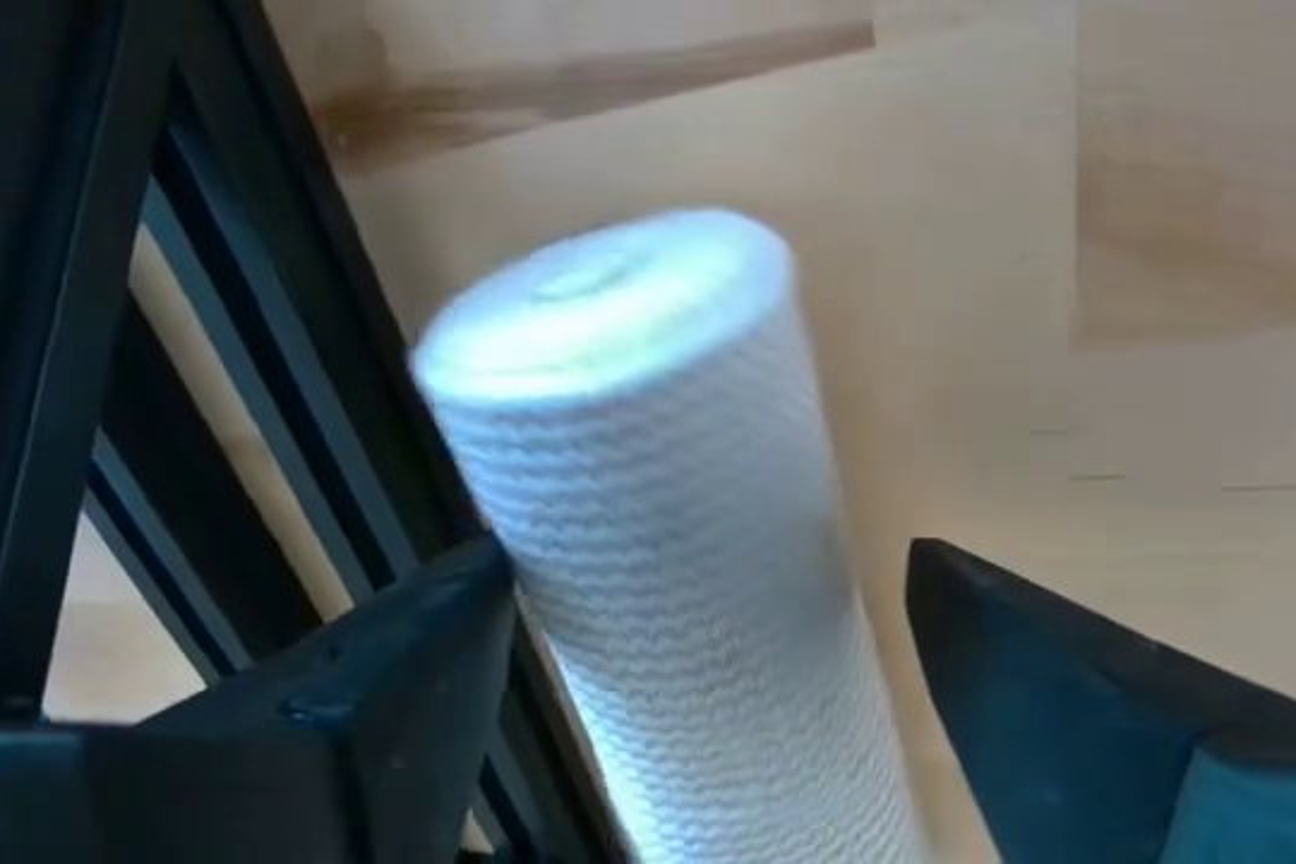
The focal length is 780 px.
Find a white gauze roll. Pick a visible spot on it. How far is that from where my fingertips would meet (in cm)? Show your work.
Where the fingertips would meet: at (723, 575), depth ~ 11.0 cm
White gauze roll: at (658, 514), depth ~ 8.5 cm
Ahead = object depth - fingertip depth = 8.5 - 11.0 = -2.5 cm
Right of the fingertips ~ -0.9 cm
Down from the fingertips ~ -1.1 cm
Total distance = sqrt(ahead**2 + right**2 + down**2) = sqrt((-2.5)**2 + (-0.9)**2 + (-1.1)**2) = 2.9 cm
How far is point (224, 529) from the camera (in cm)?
14.9
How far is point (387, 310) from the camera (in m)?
0.123
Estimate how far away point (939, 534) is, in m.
0.124
